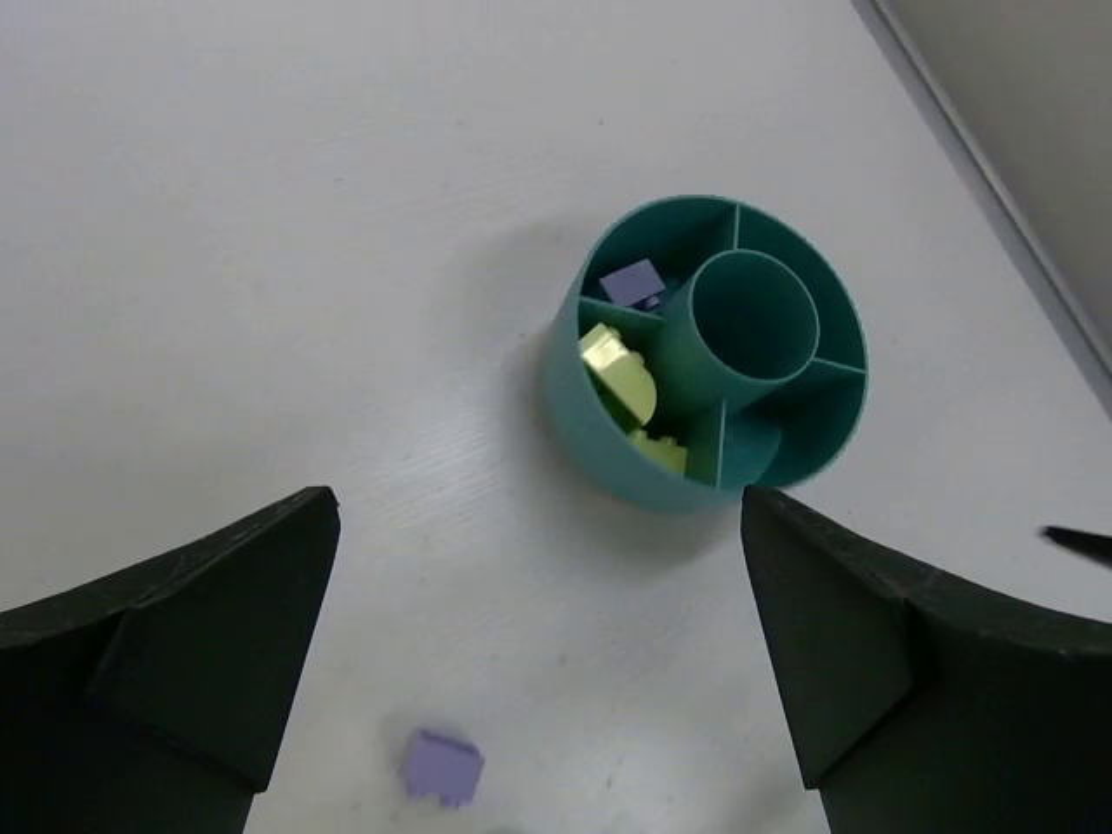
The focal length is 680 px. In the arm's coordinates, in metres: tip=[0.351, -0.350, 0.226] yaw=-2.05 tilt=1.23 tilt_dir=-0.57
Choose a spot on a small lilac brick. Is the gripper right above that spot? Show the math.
Small lilac brick: pixel (442, 768)
Going straight down, the gripper lands at: (444, 589)
Error right in the picture: about -0.001 m
Error up in the picture: about -0.079 m
Picture right, in the arm's axes = (cos(yaw), sin(yaw)) = (cos(-2.05), sin(-2.05)) = (-0.461, -0.887)
Picture up, in the arm's axes = (-sin(yaw), cos(yaw)) = (0.887, -0.461)
Move = error right * picture right + error up * picture up = -0.001 * (-0.461, -0.887) + (-0.079) * (0.887, -0.461) = (-0.070, 0.037) m
Target = tip + move = (0.351, -0.350) + (-0.070, 0.037) = (0.281, -0.313) m
Distance to move = sqrt((-0.070)^2 + 0.037^2) = 0.079 m
Lined up (within 0.02 m)? 0.079 >= 0.02, so no
